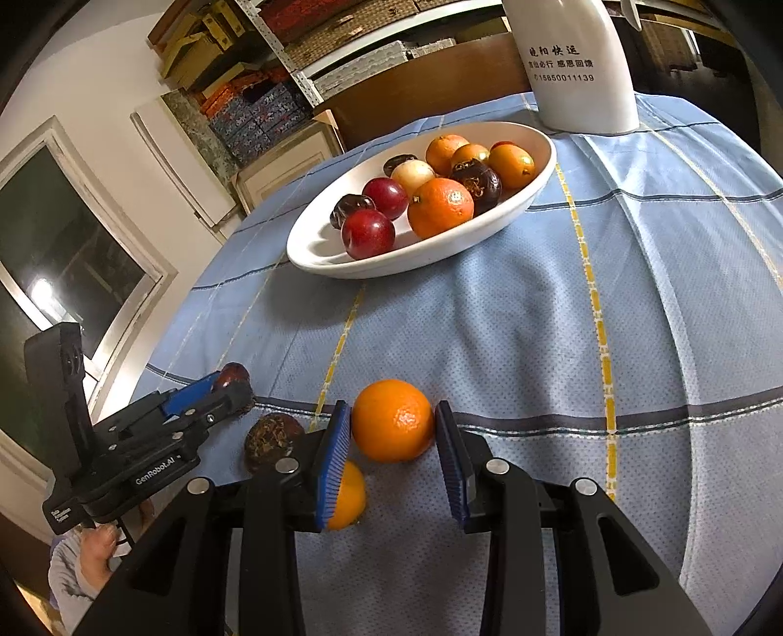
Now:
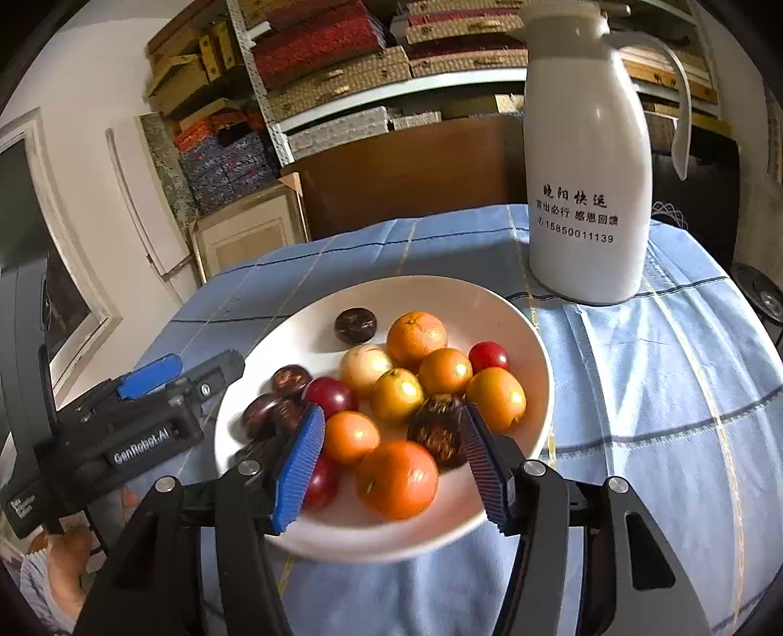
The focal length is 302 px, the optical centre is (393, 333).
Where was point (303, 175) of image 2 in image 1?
[335, 112]
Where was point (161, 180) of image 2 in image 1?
[196, 145]
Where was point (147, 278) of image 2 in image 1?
[198, 233]
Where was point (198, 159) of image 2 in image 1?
[229, 119]
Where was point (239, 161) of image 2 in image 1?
[270, 112]
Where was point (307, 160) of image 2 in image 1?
[336, 97]
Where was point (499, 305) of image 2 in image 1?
[513, 127]
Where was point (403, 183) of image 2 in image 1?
[432, 103]
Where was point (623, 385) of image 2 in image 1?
[626, 169]
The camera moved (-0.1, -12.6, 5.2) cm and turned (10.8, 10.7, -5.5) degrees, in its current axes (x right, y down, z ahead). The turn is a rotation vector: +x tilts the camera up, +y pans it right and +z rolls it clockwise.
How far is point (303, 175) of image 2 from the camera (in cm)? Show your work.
Match in image 1: (335, 112)
Lens distortion: too large to triangulate
Depth ≈ 100.9 cm
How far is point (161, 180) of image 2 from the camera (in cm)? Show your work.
Match in image 1: (196, 145)
Lens distortion: too large to triangulate
Depth ≈ 98.6 cm
